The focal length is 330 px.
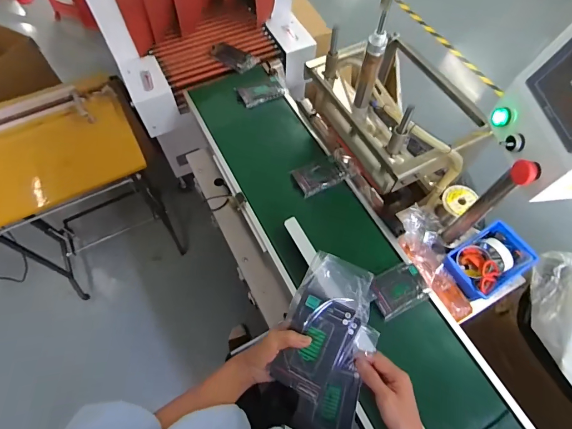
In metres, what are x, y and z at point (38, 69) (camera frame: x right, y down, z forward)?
(-1.148, -0.672, 1.540)

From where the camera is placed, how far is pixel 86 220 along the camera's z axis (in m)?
1.504

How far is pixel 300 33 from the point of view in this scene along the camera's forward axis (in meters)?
1.158

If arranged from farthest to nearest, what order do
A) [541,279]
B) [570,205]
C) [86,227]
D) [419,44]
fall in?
[419,44] → [86,227] → [570,205] → [541,279]

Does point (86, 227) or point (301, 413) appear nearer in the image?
point (301, 413)

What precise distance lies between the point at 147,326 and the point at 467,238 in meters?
1.405

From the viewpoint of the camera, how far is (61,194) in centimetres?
110.3

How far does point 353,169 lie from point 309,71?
272 millimetres

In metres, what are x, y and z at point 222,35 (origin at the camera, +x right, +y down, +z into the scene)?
(-0.221, -0.620, 1.149)

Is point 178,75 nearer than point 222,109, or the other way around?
point 178,75

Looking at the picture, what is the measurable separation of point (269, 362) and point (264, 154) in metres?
0.896

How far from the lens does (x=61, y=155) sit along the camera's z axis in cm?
106.8

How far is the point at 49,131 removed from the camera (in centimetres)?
104.0

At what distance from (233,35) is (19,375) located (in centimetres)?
159.1

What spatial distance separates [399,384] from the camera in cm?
44.7

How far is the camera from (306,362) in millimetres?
459

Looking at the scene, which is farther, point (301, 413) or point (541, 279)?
point (541, 279)

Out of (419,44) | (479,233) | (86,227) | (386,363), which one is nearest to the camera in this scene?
(386,363)

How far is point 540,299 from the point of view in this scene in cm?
95.0

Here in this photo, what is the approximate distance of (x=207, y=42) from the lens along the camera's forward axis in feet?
3.672

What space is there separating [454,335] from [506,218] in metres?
0.686

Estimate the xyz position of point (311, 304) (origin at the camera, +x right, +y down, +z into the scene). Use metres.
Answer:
(0.036, 0.129, 0.473)

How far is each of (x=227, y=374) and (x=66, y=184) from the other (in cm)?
94.5
